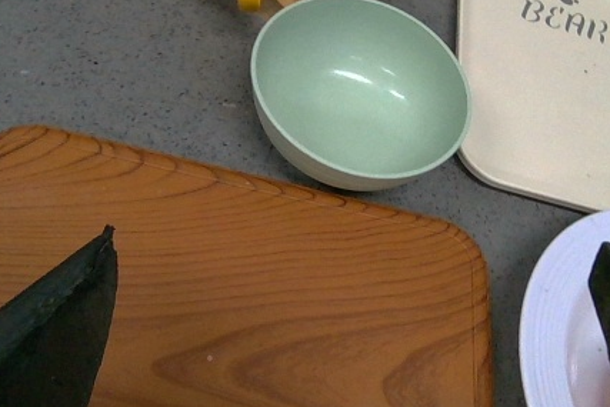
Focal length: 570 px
Q: What left/right and up/down correction puts the plate located at 566,374 dead ahead of the jaws in millimeters? Answer in a sentence.
A: The end effector points straight at the plate located at 566,374 after shifting 132 mm right and 184 mm down.
Q: Teleop check — nudging the hand 71 mm forward, would it still be short of the plate located at 566,374? Answer yes or no.
A: yes
